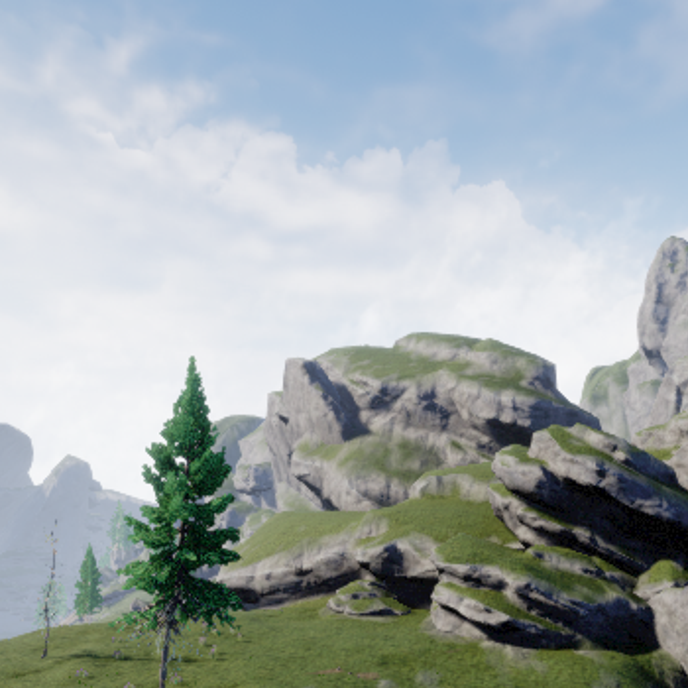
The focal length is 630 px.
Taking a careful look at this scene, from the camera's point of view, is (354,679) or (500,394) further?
(500,394)

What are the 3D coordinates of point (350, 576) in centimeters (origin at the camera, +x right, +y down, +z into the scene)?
(66, 2115, 5399)

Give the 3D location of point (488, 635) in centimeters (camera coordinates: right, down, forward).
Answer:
(987, 2014, 4036)

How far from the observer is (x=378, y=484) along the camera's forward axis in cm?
7052

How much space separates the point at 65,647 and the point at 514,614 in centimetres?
2932

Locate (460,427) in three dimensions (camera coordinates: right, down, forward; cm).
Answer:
(1431, 1075, 7512)

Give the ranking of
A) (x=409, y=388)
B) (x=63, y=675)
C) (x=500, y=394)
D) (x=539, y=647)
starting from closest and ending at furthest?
(x=63, y=675) → (x=539, y=647) → (x=500, y=394) → (x=409, y=388)

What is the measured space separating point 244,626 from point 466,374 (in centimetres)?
4390

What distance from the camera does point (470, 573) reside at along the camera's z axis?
42965 mm

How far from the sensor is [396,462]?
239 feet

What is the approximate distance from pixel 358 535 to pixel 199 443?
32.0m

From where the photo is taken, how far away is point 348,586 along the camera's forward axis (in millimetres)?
50292

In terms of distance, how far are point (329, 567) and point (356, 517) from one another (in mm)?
6049

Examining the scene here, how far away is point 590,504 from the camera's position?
46.6m

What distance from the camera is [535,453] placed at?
165ft

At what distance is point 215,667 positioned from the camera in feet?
115

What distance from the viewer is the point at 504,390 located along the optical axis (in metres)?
72.3

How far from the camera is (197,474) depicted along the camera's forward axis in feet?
86.3

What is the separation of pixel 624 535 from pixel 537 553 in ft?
24.8

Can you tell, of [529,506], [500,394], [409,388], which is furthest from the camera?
[409,388]

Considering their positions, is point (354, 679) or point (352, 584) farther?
point (352, 584)

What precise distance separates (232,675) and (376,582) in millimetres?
18701

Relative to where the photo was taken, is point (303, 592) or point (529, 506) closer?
point (529, 506)
